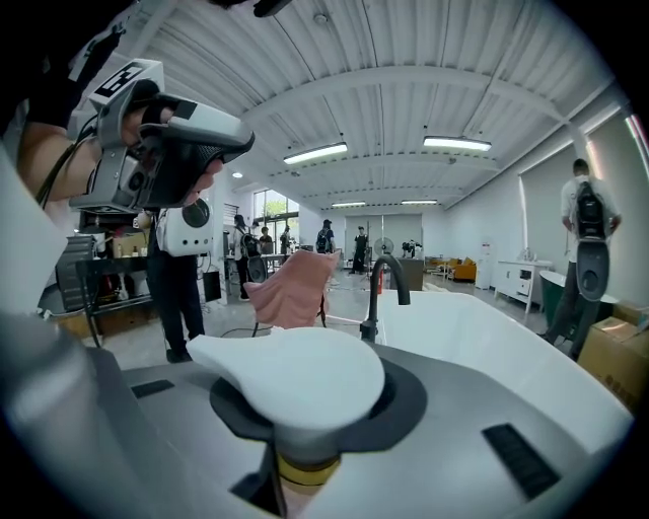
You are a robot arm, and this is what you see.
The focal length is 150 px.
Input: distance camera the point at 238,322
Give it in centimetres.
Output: 164.7 centimetres or so.
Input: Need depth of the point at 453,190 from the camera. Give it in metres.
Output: The camera is 3.461 metres from the point at 453,190.
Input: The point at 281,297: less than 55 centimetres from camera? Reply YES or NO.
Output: NO
